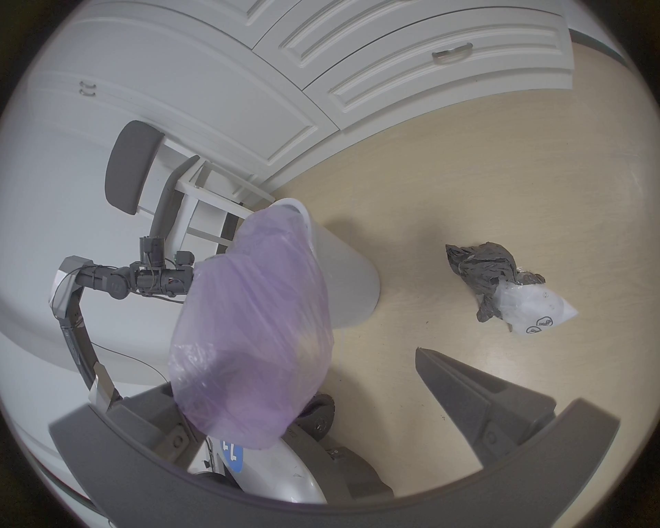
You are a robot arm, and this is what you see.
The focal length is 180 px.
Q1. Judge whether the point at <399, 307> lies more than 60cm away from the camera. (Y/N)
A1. N

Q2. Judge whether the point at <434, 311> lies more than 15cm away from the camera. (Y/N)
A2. Y

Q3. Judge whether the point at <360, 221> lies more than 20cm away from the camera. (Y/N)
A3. Y

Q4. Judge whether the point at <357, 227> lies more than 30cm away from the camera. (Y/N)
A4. Y

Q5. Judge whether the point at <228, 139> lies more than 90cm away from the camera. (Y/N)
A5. N

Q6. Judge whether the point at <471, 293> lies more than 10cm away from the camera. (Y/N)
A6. Y

